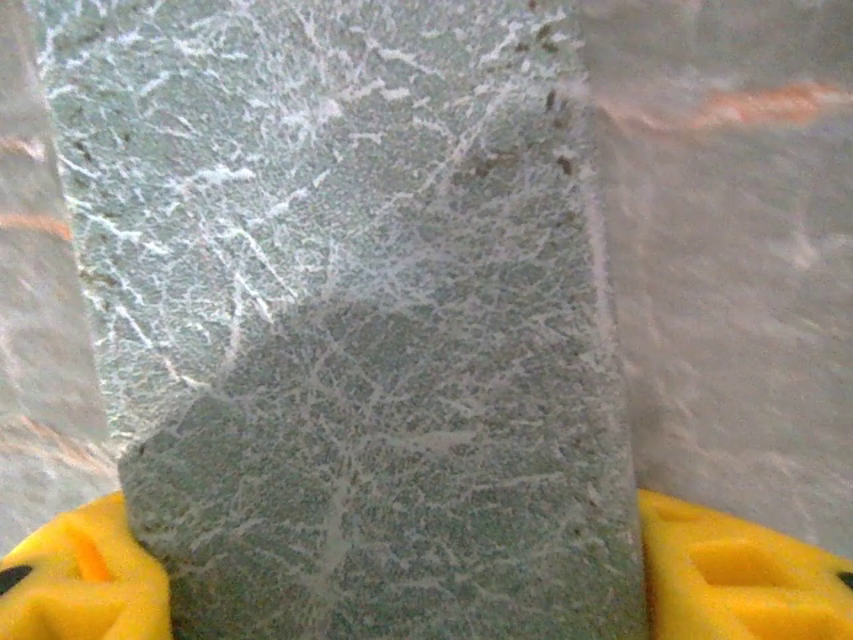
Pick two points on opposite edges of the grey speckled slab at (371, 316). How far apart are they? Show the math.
True size ≈ 6.4 cm
Opposite edges: (97, 349), (607, 288)
Size in pixels = √((607 - 97)² + (349 - 288)²) = 514 px
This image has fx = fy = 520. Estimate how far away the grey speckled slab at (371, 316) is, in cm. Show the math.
Distance from the camera = focal length · true size / size in pixels = 520 · 6.4 / 514 = 6.5 cm
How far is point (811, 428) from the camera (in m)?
0.09
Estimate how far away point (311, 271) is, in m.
0.06
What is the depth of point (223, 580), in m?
0.06
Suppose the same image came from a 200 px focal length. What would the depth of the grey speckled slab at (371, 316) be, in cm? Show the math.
Distance from the camera = focal length · true size / size in pixels = 200 · 6.4 / 514 = 2.5 cm
